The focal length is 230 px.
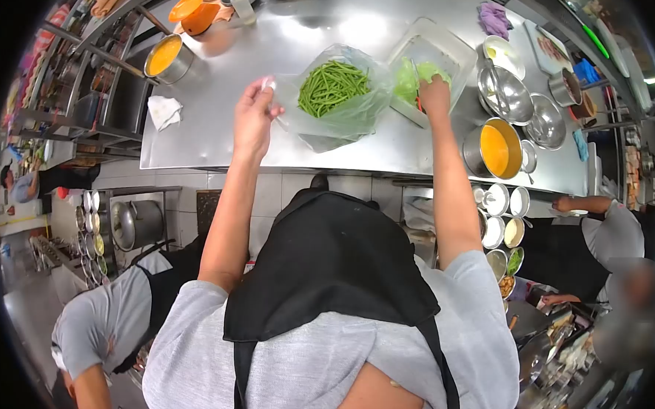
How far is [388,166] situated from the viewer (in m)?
0.682

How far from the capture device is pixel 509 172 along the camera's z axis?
1.838 feet

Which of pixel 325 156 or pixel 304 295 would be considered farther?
pixel 325 156

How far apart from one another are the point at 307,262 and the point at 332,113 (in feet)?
1.187

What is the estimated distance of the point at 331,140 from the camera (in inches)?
23.47

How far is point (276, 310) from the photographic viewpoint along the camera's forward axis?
18.9cm

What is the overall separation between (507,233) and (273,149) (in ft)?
2.947

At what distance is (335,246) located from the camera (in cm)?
27.8

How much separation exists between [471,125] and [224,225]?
790 millimetres

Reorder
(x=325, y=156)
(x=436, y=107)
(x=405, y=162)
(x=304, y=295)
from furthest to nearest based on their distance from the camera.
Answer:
(x=325, y=156), (x=405, y=162), (x=436, y=107), (x=304, y=295)

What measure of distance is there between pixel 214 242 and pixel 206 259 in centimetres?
4.3

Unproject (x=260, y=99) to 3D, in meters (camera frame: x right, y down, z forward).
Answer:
(-0.114, -0.173, 0.339)

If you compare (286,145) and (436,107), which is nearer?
(436,107)

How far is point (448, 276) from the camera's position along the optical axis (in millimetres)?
297

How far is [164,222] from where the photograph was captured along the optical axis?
1.359 meters

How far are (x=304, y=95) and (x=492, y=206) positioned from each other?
72.1 centimetres

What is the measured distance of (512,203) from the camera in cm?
67.1

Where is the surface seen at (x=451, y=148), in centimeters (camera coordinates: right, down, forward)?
(24.9, -11.5, 40.2)

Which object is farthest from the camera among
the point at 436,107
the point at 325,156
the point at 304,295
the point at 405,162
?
the point at 325,156

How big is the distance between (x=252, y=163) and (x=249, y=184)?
0.036m

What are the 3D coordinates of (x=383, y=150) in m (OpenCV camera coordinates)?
(0.171, -0.167, 0.674)

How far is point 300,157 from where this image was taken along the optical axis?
2.424 ft
